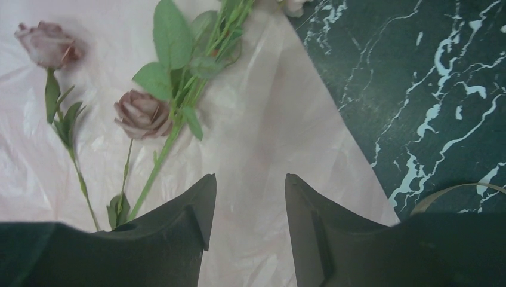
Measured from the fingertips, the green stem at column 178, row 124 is 116 mm away.
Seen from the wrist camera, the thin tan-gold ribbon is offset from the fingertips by 158 mm to the right.
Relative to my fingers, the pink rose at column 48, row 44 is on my left.
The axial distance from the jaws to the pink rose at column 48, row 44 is 131 mm.
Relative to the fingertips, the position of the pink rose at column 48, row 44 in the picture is higher.
